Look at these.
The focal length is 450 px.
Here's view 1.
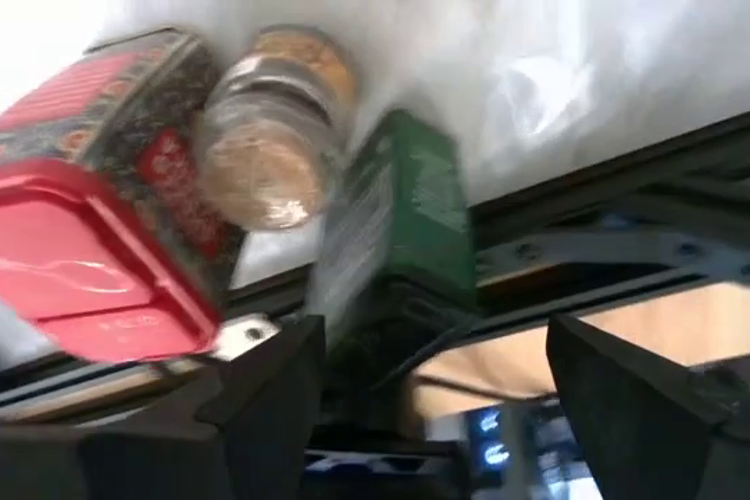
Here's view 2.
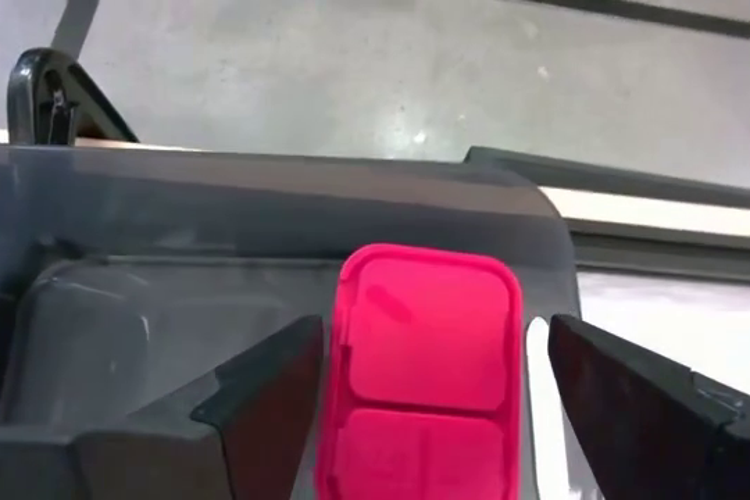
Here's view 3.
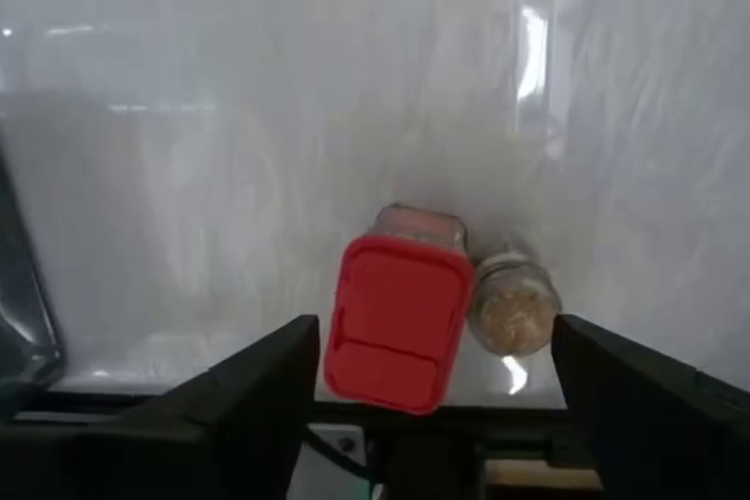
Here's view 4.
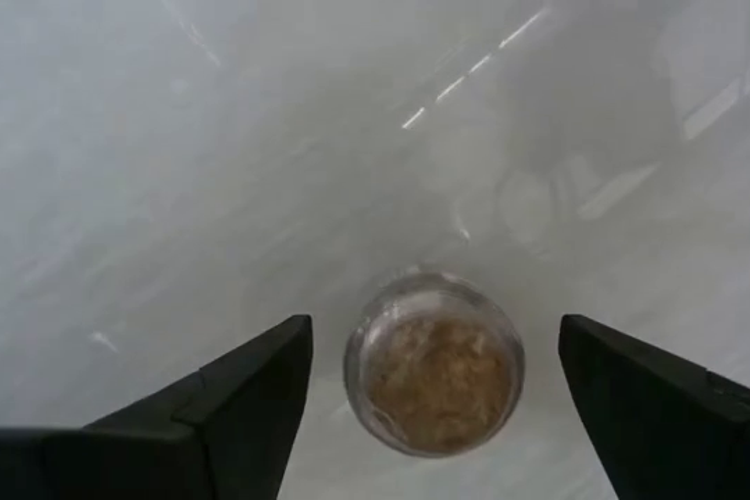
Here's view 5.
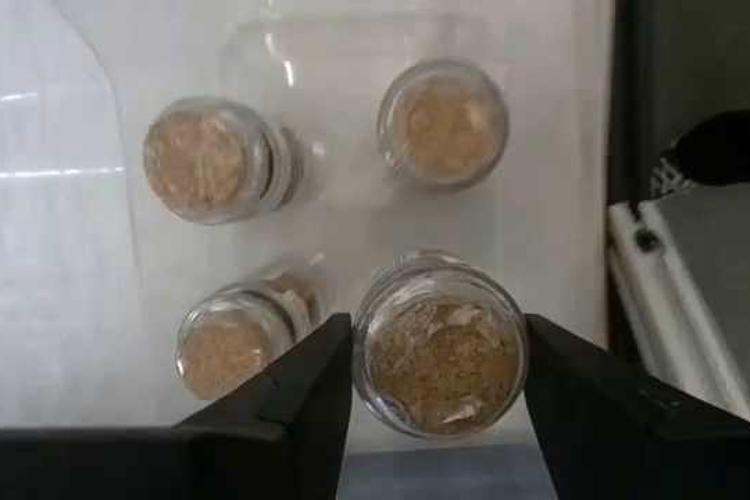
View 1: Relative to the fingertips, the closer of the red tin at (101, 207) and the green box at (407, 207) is the green box.
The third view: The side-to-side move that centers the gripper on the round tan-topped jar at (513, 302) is 36 mm right.
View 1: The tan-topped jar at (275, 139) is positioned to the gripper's left.
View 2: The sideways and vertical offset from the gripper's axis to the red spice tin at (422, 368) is 4 mm left and 3 mm down.
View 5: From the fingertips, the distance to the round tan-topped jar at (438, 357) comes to 19 mm.
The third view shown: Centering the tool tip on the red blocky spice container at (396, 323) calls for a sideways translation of 10 mm left.
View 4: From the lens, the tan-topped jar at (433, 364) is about 94 mm away.
